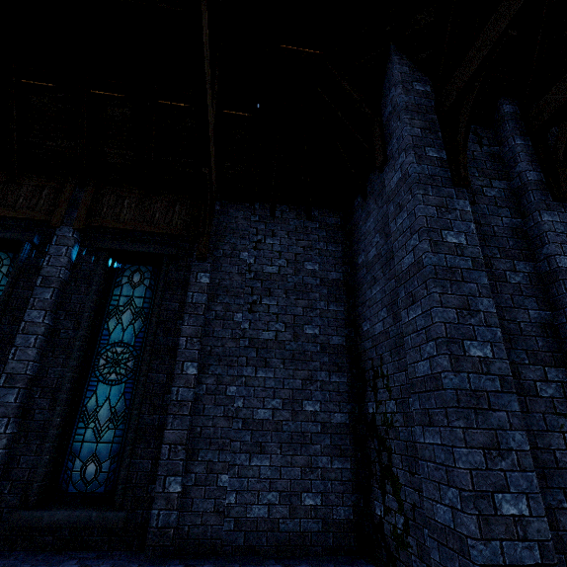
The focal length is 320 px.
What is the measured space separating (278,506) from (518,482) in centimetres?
390

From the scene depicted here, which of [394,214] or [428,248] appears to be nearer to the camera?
[428,248]

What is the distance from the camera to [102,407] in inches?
239

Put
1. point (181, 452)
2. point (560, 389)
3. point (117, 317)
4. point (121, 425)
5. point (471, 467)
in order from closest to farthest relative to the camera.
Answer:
point (471, 467)
point (560, 389)
point (181, 452)
point (121, 425)
point (117, 317)

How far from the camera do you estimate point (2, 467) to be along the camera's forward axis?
5189 mm

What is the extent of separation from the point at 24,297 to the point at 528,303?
893 cm

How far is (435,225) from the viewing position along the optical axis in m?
4.30

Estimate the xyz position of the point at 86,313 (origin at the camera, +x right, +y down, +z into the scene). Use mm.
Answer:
(-4038, 619, 6348)

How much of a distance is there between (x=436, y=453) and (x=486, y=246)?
2.96 metres

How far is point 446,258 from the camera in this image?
162 inches

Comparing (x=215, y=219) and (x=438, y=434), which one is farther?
(x=215, y=219)

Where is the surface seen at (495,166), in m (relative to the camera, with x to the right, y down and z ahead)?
(3.54, -1.96, 5.40)

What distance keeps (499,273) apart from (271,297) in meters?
4.18

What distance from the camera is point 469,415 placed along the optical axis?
11.1 ft

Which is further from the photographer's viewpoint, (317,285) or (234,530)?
(317,285)

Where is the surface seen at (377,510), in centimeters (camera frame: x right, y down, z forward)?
(156, 376, 529)

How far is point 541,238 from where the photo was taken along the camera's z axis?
183 inches

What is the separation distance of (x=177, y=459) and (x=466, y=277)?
5.45m

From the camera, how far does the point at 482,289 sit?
4.02 m

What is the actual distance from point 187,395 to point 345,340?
135 inches

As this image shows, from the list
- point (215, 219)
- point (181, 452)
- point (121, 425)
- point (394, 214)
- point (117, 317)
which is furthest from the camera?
point (215, 219)

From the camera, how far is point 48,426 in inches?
220

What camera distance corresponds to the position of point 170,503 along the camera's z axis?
207 inches
